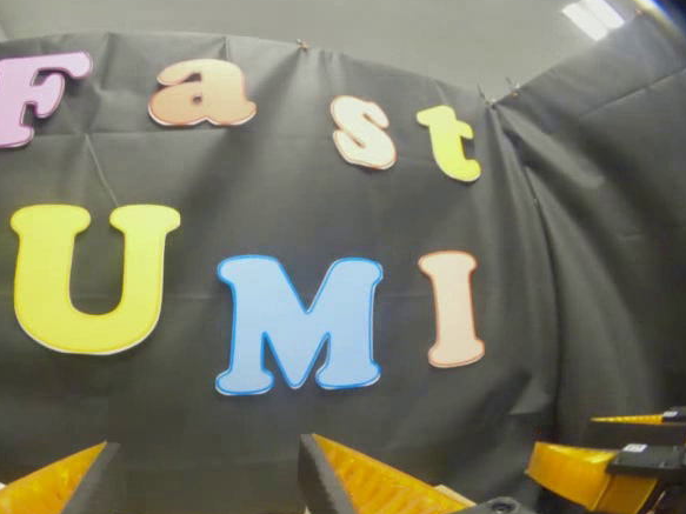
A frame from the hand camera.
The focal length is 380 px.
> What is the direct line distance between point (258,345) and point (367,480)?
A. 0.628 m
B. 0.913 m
A.
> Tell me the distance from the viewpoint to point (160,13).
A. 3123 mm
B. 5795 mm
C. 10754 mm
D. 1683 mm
D.
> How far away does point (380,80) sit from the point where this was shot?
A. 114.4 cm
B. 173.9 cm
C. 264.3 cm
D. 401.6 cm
A.
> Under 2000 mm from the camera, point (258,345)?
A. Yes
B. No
A.
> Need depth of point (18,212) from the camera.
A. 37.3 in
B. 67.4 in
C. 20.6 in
C.
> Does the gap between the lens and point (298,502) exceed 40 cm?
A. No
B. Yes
B.
